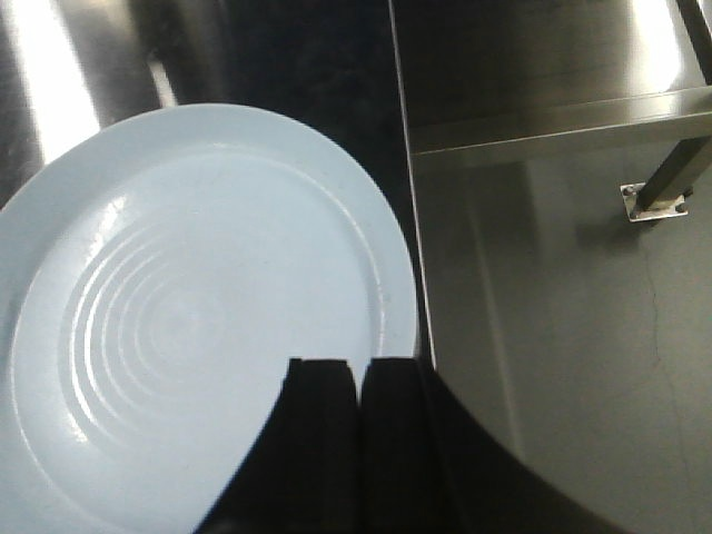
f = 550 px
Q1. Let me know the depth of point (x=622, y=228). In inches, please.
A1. 41.1 in from the camera.

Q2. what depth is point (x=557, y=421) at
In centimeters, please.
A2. 93.7 cm from the camera.

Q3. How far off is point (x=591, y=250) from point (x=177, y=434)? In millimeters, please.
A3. About 981 mm, straight-line.

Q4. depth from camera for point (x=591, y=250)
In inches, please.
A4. I'd estimate 41.0 in.

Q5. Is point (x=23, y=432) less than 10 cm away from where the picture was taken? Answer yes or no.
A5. no

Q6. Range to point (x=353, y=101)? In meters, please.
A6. Roughly 0.253 m from the viewpoint.

